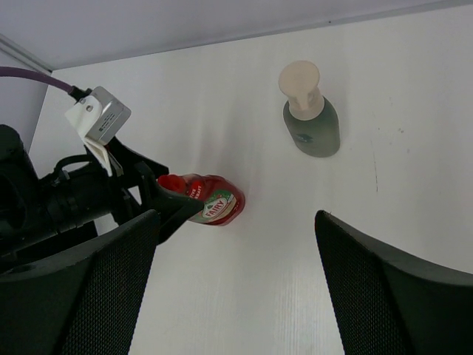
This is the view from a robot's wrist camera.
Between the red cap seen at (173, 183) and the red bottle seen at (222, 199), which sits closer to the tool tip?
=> The red cap.
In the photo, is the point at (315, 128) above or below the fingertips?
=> Above.
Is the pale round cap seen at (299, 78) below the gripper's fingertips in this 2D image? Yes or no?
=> No.
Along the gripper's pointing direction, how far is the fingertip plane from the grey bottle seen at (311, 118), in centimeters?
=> 22.6cm.
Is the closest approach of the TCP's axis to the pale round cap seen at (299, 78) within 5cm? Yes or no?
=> No.
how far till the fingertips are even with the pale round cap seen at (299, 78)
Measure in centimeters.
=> 22.1cm.
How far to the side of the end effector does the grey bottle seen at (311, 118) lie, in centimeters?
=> Right: 9.7cm.
